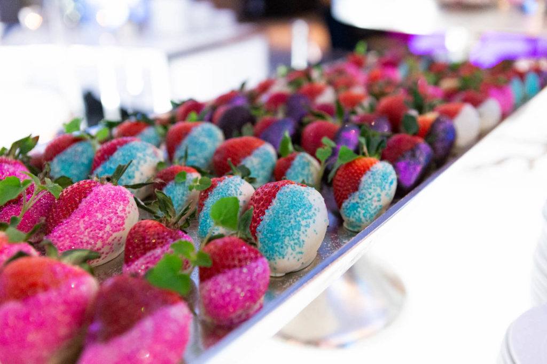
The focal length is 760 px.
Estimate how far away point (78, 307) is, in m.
0.300
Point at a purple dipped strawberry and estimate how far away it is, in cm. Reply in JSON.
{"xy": [407, 159], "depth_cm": 45.8}
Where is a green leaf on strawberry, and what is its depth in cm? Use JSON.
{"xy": [169, 275], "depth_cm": 31.1}
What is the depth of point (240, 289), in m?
0.327
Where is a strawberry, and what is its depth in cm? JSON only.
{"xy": [288, 224], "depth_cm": 36.7}
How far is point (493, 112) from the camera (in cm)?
58.4
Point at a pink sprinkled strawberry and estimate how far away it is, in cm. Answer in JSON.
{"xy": [92, 219], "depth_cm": 36.4}
